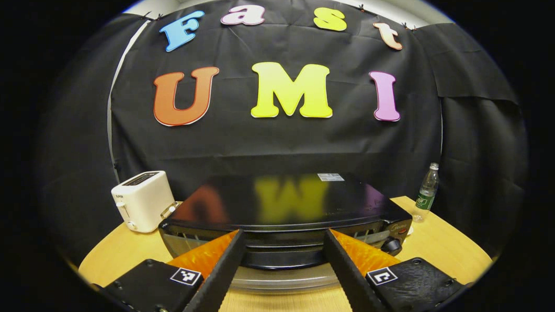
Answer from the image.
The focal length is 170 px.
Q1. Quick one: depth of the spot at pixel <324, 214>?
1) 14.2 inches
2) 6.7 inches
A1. 2

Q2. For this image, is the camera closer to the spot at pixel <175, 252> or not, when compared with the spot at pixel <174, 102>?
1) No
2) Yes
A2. 2

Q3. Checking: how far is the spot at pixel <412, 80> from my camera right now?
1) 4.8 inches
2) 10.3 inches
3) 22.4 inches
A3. 3

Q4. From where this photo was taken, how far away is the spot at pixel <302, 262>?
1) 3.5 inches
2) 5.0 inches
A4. 2

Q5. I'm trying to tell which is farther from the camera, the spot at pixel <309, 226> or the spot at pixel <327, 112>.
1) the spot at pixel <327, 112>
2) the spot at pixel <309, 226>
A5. 1

